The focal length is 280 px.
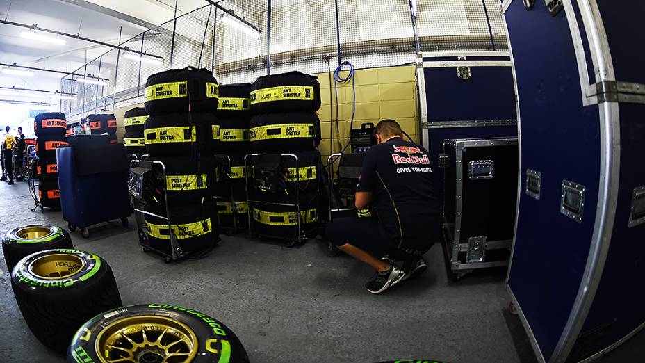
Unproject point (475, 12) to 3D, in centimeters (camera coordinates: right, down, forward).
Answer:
(294, -325, 530)

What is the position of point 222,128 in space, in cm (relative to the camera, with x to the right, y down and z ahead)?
(-121, -63, 332)

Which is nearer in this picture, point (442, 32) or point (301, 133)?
point (301, 133)

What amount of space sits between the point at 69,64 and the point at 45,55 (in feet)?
4.13

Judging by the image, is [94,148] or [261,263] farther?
[94,148]

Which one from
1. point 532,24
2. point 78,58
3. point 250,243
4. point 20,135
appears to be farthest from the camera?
point 78,58

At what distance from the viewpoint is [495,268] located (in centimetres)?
213

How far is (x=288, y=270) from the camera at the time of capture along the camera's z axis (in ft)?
7.58

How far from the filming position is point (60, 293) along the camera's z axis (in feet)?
4.10

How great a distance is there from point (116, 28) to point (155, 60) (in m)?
1.98

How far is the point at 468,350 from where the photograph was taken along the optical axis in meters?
1.36

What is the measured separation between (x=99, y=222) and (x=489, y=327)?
4.10 metres

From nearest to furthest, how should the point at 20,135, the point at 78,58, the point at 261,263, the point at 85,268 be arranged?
the point at 85,268 < the point at 261,263 < the point at 20,135 < the point at 78,58

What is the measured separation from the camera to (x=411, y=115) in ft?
13.6

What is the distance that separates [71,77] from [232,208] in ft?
48.5

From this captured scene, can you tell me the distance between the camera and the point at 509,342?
1396 mm

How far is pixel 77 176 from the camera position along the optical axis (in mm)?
3156

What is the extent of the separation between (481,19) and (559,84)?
18.2 feet

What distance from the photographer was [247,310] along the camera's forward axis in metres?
1.76

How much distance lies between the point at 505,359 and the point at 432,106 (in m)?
2.26

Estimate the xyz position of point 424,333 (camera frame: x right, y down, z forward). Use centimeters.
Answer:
(55, 82, 150)

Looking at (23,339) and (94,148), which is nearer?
(23,339)

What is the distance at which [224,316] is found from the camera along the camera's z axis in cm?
171
